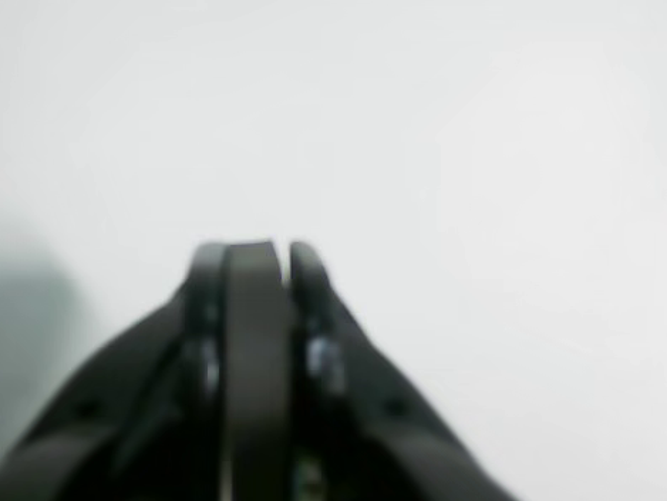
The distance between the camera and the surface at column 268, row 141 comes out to 18.6 cm.
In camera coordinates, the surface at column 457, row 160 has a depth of 18.5 cm.
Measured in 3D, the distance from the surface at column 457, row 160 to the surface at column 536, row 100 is 2.3 cm.
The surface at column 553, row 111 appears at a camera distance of 18.6 cm.
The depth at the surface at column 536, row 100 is 18.6 cm.
